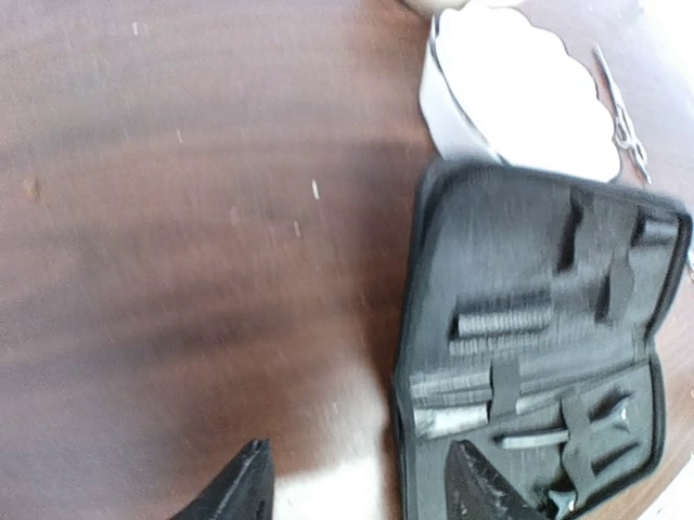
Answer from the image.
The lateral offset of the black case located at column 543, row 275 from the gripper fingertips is 8.4 cm to the right.
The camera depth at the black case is 15.3 cm.
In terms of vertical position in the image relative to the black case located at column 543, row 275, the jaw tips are further down.
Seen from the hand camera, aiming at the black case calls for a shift up.
